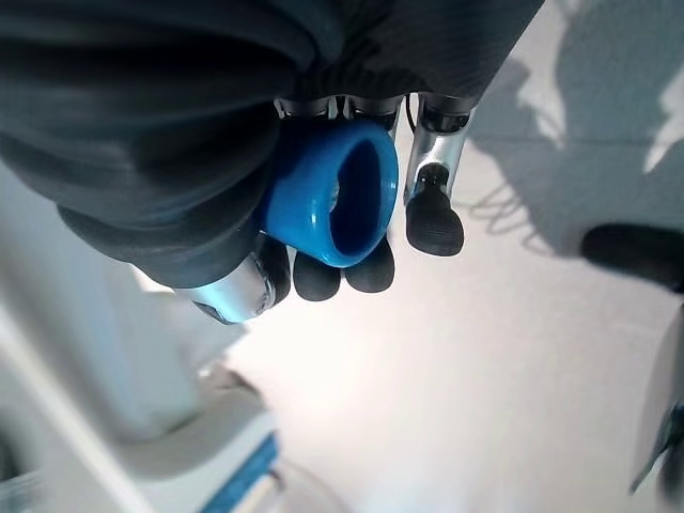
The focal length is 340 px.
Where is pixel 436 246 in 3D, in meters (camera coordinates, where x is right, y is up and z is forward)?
(0.038, 0.009, 0.117)

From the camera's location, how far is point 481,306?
0.600 m

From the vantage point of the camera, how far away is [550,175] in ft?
1.498

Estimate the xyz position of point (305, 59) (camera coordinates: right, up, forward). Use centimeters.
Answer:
(-0.4, 3.8, 6.1)

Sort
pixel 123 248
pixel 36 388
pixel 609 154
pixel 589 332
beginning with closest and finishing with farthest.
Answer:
1. pixel 123 248
2. pixel 36 388
3. pixel 609 154
4. pixel 589 332

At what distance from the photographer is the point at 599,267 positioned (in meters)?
0.485

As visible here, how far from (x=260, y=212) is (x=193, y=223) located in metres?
0.021

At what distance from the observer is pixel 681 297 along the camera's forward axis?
1.467ft

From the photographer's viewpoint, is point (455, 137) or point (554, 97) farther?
point (554, 97)

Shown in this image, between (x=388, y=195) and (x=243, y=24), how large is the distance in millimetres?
65

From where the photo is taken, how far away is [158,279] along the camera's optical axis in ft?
0.248

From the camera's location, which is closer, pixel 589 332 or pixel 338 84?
pixel 338 84

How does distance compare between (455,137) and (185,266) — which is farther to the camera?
(455,137)

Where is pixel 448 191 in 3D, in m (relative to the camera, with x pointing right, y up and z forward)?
(0.050, 0.033, 0.138)

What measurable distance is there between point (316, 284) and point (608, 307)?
0.573m

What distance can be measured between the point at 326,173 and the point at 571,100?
0.480m

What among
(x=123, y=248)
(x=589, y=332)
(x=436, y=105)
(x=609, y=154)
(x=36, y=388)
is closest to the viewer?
(x=123, y=248)

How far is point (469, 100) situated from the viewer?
11.3cm

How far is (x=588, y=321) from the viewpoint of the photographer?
1.731 feet

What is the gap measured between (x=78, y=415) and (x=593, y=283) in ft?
2.035

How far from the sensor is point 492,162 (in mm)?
486

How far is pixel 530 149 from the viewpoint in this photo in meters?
0.453

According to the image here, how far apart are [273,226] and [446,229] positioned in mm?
64
